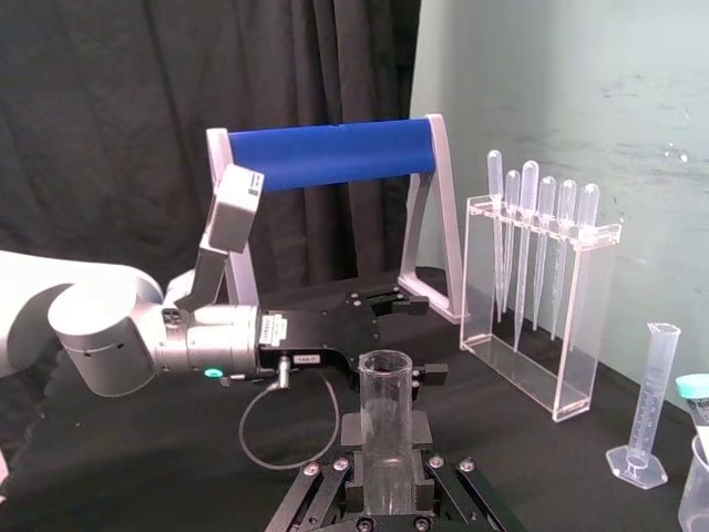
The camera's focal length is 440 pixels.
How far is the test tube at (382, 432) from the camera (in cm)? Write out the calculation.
Real size: about 1.6 cm
Edges: (362, 433), (409, 432)
Size in pixels = sqrt((409 - 362)^2 + (433 - 432)^2) = 47 px
Distance from the camera = focal length * real size / size in pixels = 440 * 1.6 / 47 = 15.0 cm
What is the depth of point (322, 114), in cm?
97.1
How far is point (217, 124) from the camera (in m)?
1.092
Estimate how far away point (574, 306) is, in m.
0.379
